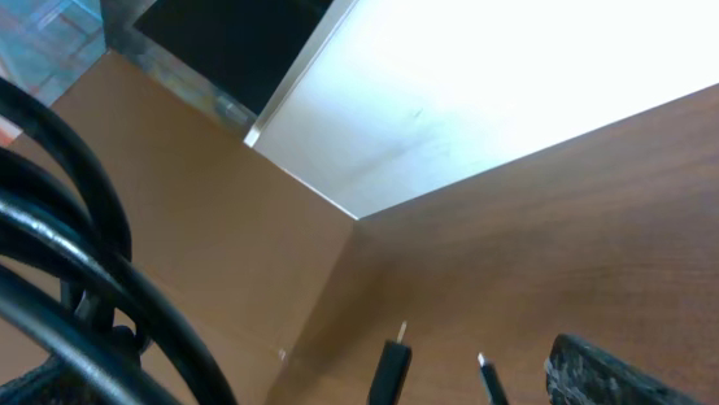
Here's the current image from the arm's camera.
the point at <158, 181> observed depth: 99.5 cm
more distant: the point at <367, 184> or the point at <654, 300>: the point at <367, 184>
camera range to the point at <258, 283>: 105.7 cm
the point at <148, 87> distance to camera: 103.5 cm
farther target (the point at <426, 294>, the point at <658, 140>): the point at <426, 294>
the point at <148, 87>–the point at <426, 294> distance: 84.3 cm
